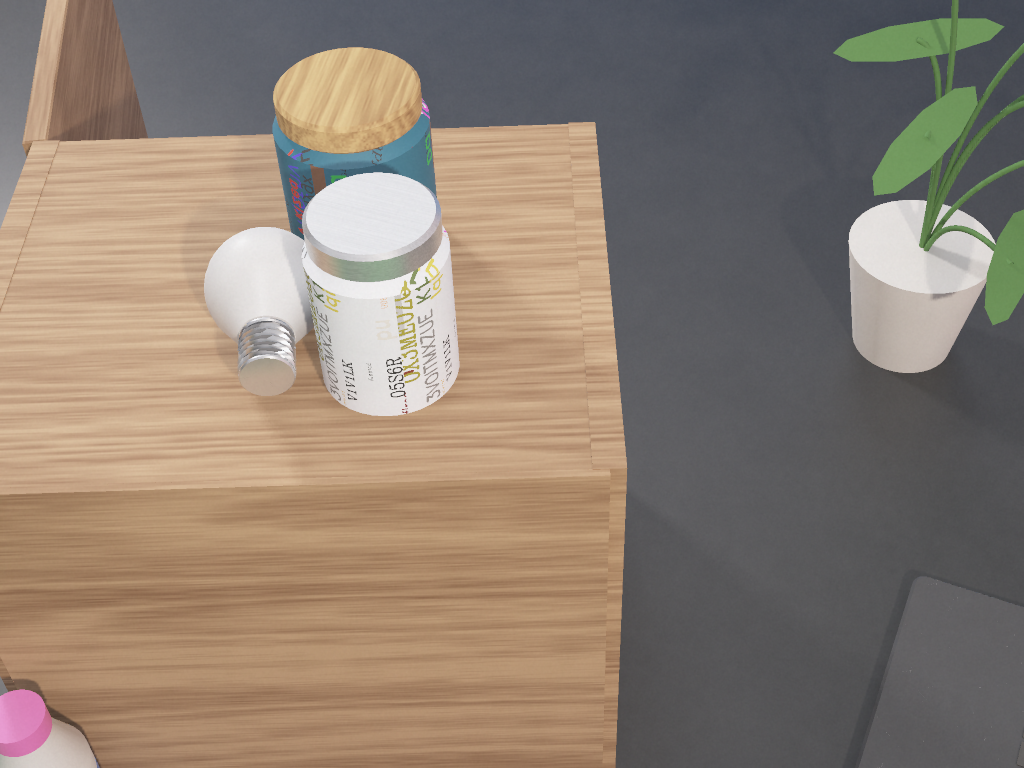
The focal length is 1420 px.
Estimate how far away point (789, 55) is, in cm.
135.3
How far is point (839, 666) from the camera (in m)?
0.880
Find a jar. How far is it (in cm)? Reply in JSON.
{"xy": [381, 293], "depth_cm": 58.7}
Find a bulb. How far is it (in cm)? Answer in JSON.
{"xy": [261, 304], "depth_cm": 63.5}
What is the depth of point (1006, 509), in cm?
96.2
